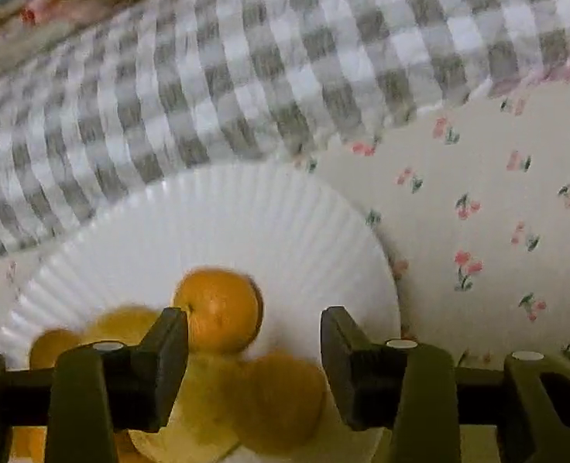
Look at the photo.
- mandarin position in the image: (221, 308)
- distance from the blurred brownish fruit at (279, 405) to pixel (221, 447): 2.7 cm
